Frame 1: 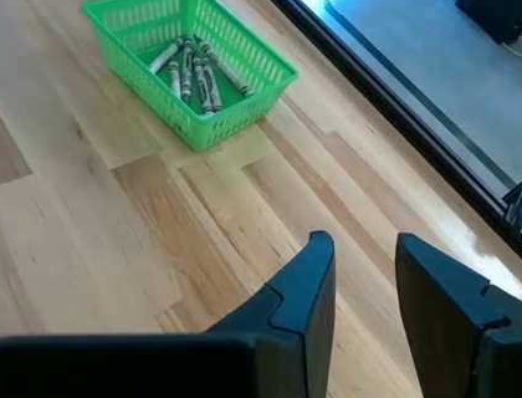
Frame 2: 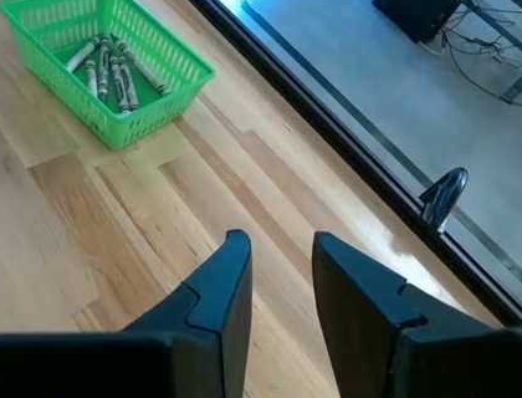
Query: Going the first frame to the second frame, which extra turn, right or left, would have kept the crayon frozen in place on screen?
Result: Left.
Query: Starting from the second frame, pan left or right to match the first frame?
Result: Left.
